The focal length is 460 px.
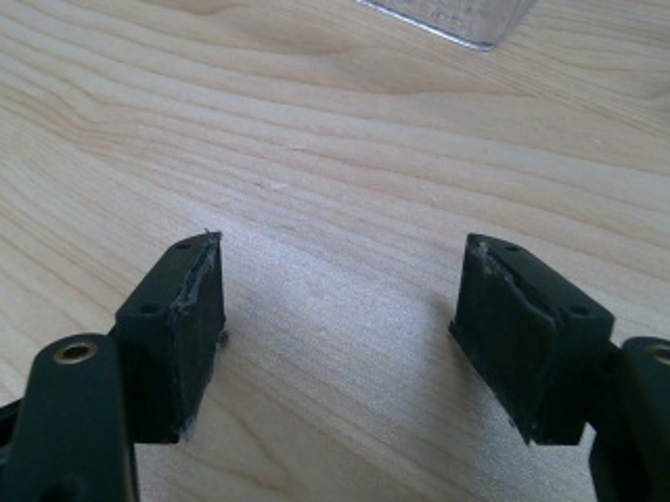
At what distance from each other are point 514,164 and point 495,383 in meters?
0.07

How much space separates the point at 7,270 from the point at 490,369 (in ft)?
0.38

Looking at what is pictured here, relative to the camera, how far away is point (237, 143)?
0.13 meters

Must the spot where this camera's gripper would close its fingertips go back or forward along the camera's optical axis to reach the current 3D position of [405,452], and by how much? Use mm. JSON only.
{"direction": "back", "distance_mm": 18}

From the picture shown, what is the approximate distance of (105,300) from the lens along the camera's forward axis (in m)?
0.11

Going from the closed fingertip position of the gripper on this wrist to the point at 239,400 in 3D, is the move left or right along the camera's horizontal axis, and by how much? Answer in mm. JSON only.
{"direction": "left", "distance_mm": 22}

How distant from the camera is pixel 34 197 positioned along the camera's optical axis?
0.12m

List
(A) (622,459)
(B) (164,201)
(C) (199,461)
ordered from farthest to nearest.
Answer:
(B) (164,201)
(C) (199,461)
(A) (622,459)

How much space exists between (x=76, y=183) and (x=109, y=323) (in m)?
0.05

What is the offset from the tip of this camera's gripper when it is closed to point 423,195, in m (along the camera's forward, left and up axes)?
(0.015, -0.023, 0.024)

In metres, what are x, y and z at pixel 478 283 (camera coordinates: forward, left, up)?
(0.089, -0.027, -0.006)

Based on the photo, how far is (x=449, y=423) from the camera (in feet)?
0.32

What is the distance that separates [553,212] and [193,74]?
0.390ft

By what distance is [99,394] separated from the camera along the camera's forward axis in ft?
0.18

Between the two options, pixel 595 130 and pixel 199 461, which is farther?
pixel 595 130

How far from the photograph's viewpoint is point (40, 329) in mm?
103

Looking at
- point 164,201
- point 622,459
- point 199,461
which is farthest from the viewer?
point 164,201

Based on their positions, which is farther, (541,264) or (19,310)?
(19,310)

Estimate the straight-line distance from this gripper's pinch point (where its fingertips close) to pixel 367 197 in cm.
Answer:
2.8

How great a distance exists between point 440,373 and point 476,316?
0.066 feet

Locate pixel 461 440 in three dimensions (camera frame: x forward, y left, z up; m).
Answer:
(0.096, -0.026, -0.040)

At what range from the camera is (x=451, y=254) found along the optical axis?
11.8 centimetres

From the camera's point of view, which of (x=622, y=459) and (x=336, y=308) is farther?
(x=336, y=308)

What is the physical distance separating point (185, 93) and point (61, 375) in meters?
0.11

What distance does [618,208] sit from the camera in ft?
0.42

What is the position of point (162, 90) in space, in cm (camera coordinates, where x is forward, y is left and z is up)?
(14.5, 5.6, 5.2)

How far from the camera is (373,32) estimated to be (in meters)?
0.16
